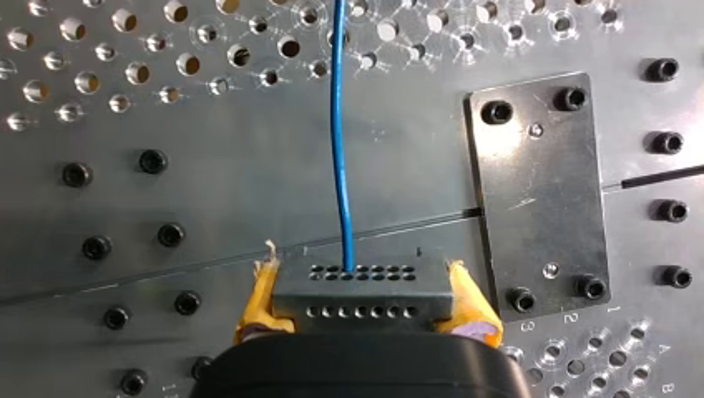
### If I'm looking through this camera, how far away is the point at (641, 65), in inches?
Its depth is about 8.2 inches.

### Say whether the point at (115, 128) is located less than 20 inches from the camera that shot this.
yes

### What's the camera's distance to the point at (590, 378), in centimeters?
Its depth is about 22.9 centimeters.

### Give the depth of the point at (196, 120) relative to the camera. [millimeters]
About 200 millimeters.

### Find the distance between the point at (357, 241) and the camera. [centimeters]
The camera is 21.2 centimeters from the point at (357, 241).

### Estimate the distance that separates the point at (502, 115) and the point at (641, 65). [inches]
2.5 inches

